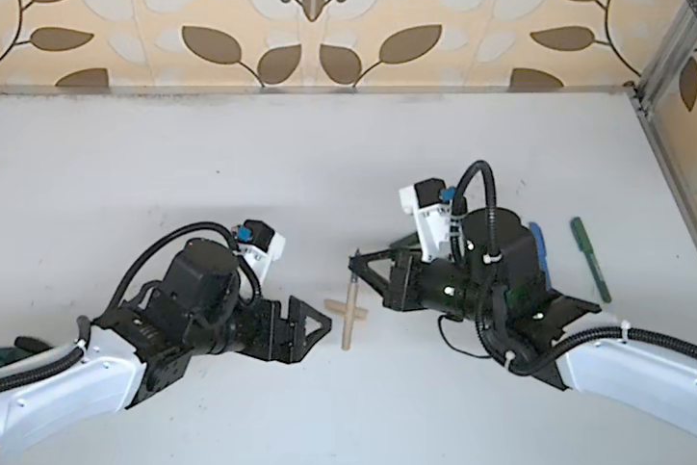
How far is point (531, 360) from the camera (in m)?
0.647
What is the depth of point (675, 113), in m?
1.193
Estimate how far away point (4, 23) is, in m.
1.157
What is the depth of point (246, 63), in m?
1.221
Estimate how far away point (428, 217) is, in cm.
79.0
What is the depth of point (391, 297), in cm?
75.6
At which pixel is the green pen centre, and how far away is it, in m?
(577, 225), 1.046 m
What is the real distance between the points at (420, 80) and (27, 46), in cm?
67.2
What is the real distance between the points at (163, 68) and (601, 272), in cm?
76.0
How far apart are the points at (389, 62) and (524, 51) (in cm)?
22.3
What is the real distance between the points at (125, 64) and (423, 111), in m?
0.517
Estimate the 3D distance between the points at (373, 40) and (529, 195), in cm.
35.3
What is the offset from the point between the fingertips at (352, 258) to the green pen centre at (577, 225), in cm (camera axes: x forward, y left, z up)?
19.4, -35.5, 2.2
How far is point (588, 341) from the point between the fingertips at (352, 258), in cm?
30.7
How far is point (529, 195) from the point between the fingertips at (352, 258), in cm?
38.9
